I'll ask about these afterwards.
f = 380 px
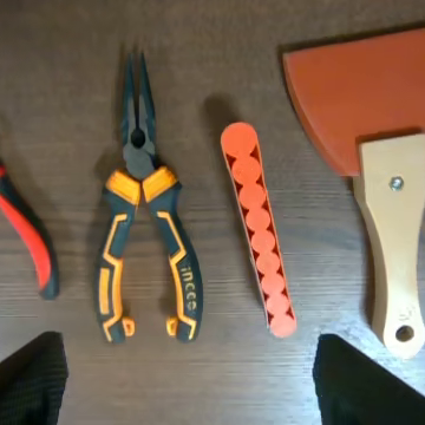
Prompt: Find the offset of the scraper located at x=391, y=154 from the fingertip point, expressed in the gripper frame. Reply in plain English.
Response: I can touch the scraper located at x=391, y=154 with my fingertips by moving 4.2 inches right, 0.6 inches up and 4.9 inches forward.

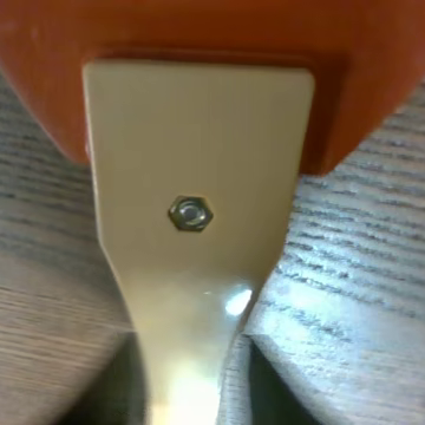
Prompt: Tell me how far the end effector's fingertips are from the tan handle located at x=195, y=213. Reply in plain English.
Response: The separation between the fingertips and the tan handle located at x=195, y=213 measures 1.9 inches.

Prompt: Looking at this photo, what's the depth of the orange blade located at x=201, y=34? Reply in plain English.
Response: The distance from the camera to the orange blade located at x=201, y=34 is 1.9 inches.

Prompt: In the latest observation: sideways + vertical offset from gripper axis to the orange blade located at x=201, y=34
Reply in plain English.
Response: You point straight at the orange blade located at x=201, y=34 after moving 0.1 inches right and 2.8 inches up.

